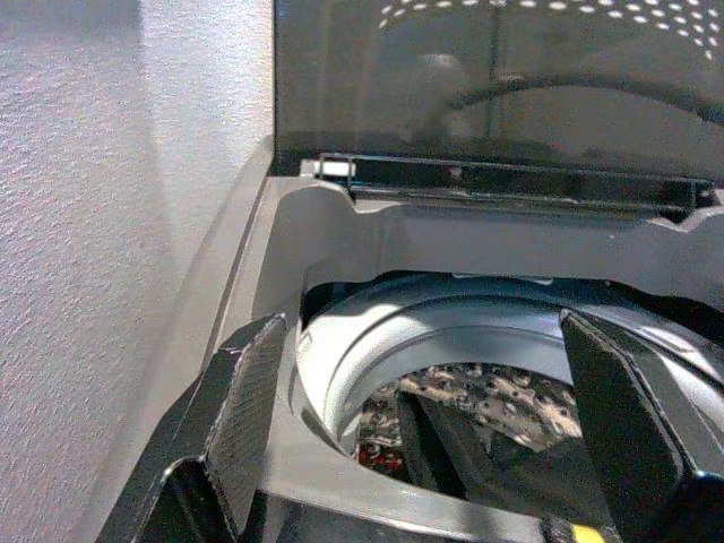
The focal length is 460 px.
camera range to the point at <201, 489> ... 6.8 cm
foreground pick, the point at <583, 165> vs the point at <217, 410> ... the point at <217, 410>
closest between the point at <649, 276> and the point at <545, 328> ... the point at <649, 276>
